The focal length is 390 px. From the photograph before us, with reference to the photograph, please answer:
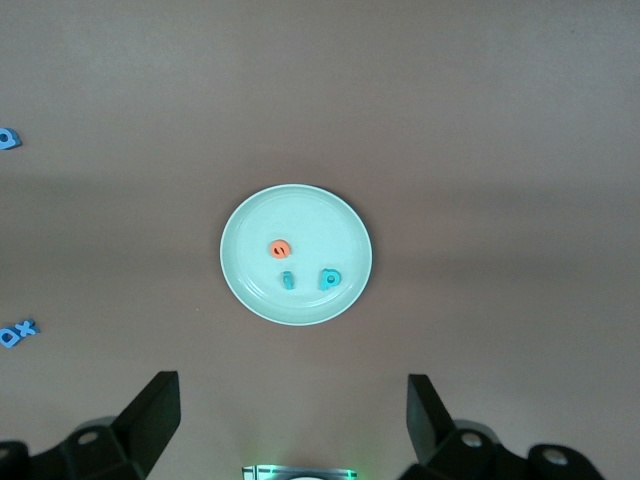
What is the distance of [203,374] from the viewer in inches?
23.72

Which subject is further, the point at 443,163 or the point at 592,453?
the point at 592,453

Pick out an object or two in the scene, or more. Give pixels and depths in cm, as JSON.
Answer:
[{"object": "green plate", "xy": [249, 281], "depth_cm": 53.7}]

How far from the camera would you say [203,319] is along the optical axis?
569mm

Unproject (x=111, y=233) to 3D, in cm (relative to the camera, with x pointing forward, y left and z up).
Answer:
(52.9, 29.0, 1.1)

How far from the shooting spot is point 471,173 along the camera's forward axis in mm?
485

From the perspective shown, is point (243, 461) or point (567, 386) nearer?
point (567, 386)

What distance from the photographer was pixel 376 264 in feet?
1.738

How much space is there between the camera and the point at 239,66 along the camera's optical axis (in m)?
0.454

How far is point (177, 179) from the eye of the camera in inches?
19.73

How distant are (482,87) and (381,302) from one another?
303mm

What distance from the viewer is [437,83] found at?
17.83 inches

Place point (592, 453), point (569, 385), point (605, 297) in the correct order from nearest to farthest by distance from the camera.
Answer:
point (605, 297), point (569, 385), point (592, 453)

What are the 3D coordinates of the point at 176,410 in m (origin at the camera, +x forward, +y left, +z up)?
(0.149, 0.057, -0.065)

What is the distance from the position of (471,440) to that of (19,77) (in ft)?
1.976

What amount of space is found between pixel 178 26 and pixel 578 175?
516 millimetres

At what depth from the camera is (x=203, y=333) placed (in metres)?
0.577

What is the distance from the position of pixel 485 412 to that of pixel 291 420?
1.014 feet
